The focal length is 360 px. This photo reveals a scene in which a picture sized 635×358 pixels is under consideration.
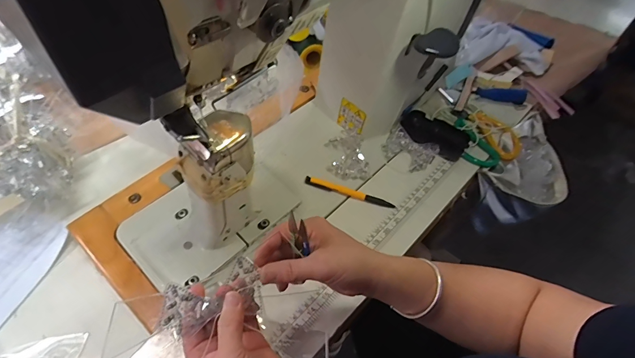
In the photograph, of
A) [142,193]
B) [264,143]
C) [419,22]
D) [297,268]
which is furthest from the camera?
[264,143]

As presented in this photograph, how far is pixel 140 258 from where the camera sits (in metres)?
0.44

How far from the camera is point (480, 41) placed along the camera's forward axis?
720 millimetres

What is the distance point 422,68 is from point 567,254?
1.08 metres

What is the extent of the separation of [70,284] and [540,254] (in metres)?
1.36

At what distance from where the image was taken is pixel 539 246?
4.028 ft

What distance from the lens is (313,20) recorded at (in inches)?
11.74

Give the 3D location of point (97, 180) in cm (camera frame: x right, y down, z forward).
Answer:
(-33.3, 0.3, 54.1)

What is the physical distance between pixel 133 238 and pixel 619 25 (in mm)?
1751

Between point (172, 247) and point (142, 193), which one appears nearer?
point (172, 247)

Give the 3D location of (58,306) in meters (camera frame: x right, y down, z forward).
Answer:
(-0.308, 0.152, 0.424)

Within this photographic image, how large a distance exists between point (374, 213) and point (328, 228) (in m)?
0.18

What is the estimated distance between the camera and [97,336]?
0.40 meters

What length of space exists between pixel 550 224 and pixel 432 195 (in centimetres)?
89.9

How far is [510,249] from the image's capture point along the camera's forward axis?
4.144ft

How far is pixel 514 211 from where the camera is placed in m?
0.61

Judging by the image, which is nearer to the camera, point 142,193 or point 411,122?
point 142,193

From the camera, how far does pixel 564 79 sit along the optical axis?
77.3 cm

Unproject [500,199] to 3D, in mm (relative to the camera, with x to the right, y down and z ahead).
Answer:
(304, 33, 593)

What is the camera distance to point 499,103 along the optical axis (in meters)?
0.66

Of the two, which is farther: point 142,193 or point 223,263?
point 142,193

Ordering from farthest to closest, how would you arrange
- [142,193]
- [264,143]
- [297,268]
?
[264,143] → [142,193] → [297,268]

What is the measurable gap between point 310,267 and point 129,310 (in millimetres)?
245
